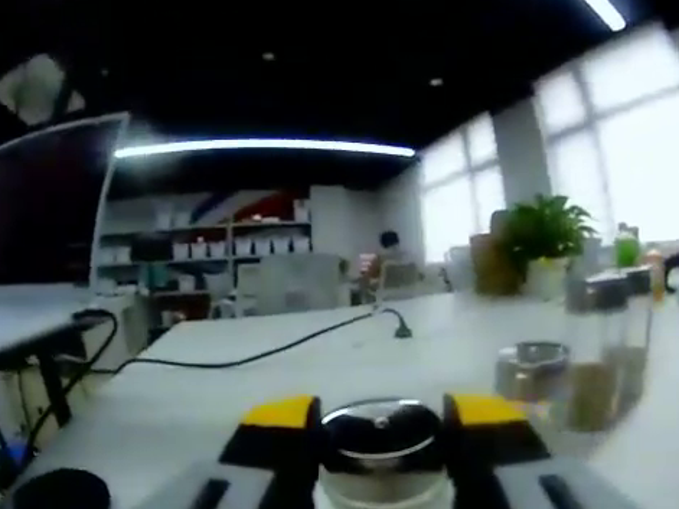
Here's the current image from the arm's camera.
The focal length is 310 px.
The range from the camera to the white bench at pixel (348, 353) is fifty centimetres.
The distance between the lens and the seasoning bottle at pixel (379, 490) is eight centimetres.
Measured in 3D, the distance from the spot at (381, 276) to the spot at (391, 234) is fifty-three centimetres.
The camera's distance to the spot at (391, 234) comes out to three hundred ten centimetres.
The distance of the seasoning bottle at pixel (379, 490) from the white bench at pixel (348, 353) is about forty-three centimetres.
